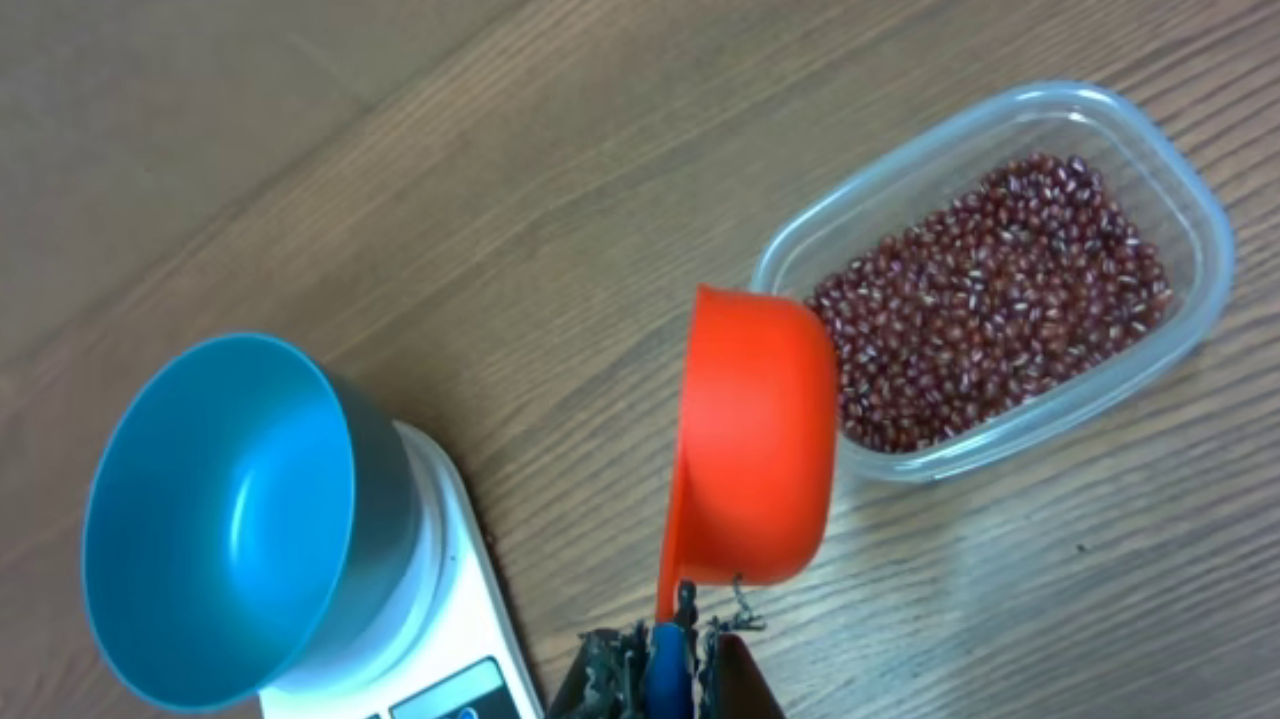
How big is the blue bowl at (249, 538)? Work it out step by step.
True span ~ 16.8 cm
Edges: (127, 682), (344, 383)
Span in the image = sqrt((344 - 127)**2 + (682 - 383)**2) = 369 px
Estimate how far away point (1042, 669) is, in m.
0.297
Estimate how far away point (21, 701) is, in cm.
49.7
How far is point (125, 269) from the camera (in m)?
0.551
